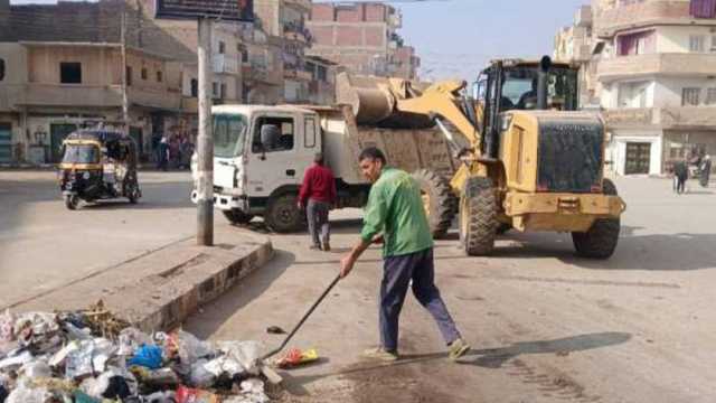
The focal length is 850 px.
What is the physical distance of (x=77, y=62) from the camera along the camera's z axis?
4744cm

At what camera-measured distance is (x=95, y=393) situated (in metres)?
4.99

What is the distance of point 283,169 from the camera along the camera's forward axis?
1598 cm

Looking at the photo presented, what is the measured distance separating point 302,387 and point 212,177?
6648 mm

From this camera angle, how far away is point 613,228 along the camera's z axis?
1299cm

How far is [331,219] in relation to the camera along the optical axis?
63.0ft

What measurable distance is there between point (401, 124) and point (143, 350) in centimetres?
1268

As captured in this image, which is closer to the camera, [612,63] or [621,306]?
[621,306]

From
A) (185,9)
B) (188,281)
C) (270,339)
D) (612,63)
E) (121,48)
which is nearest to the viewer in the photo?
(270,339)

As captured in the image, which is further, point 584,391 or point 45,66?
point 45,66

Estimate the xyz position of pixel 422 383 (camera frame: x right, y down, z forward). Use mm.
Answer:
(474, 1340, 6250)

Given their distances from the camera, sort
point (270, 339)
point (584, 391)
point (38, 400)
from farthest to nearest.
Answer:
point (270, 339) > point (584, 391) > point (38, 400)

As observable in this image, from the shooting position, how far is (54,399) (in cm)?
482

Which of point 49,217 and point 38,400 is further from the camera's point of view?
point 49,217

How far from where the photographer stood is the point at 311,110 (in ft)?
54.2

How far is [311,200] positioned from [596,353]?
731cm

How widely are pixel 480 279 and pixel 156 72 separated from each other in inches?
1762

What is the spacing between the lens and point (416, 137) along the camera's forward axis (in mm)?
17719

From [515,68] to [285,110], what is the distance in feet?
14.9

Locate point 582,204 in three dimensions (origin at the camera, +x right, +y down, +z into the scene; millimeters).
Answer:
(3199, 40, 12094)

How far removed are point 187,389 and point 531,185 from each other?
7760 mm

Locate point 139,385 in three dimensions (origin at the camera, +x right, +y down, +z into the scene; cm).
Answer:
(-137, 115, 532)

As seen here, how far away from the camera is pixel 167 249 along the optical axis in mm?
12125
